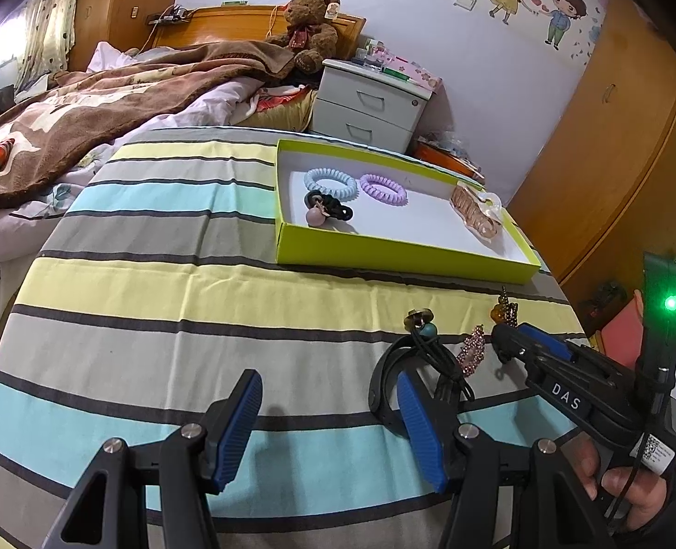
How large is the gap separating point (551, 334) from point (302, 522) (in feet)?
0.956

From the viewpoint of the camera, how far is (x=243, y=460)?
0.346 feet

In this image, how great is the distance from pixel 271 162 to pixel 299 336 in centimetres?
21.1

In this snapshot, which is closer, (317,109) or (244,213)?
(244,213)

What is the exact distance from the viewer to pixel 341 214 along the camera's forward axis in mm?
227

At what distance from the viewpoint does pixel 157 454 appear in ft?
0.198

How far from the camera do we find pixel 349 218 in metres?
0.227

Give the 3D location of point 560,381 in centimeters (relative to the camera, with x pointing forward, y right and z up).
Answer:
(11.2, 12.2, -5.4)

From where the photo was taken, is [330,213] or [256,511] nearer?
[256,511]

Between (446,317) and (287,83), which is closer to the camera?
(446,317)

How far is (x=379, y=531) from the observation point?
0.310 feet

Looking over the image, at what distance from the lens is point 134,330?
13.0 cm

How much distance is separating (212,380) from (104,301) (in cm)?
9.1

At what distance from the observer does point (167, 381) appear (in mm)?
119

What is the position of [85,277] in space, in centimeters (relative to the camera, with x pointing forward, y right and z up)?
(13.8, -17.1, 0.3)

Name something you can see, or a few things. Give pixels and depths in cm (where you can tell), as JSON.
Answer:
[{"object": "brown blanket", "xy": [78, 108]}, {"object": "black band", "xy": [388, 390]}, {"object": "white nightstand", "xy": [370, 103], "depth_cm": 89.6}]

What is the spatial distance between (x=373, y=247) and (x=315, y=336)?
7.2cm

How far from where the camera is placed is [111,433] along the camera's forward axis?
89 millimetres
